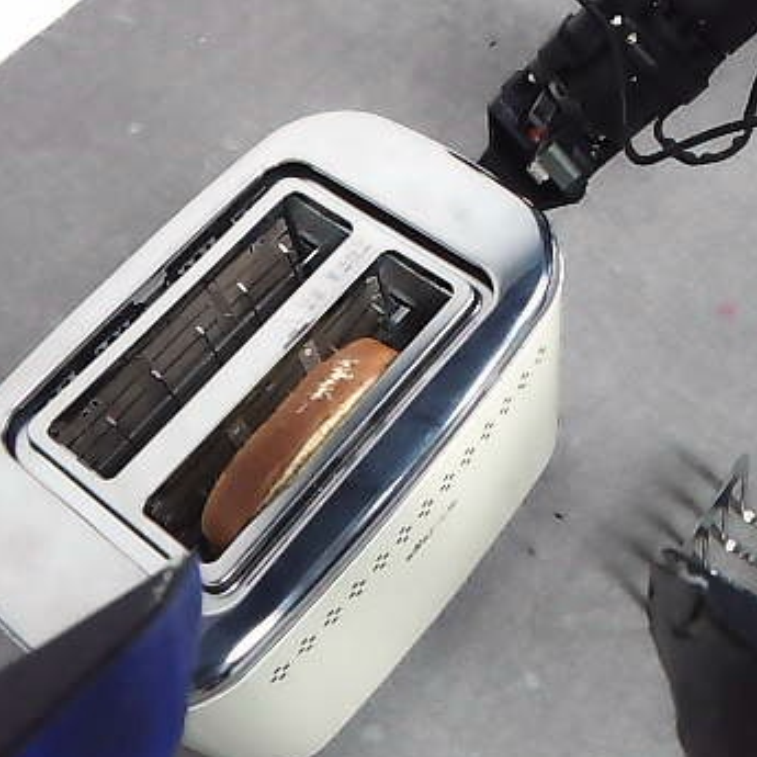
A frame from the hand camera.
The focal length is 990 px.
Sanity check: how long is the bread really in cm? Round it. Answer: 10 centimeters
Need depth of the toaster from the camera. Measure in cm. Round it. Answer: 41 centimeters
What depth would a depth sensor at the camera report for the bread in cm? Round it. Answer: 36 centimeters
